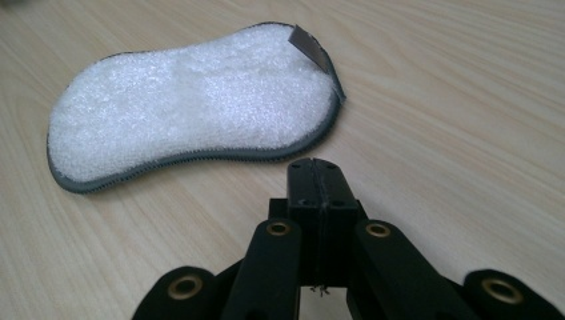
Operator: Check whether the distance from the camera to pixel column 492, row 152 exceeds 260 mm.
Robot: no
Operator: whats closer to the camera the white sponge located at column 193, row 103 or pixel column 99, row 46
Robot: the white sponge located at column 193, row 103
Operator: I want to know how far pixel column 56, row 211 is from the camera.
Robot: 155 mm
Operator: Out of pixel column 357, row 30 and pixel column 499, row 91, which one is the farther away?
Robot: pixel column 357, row 30
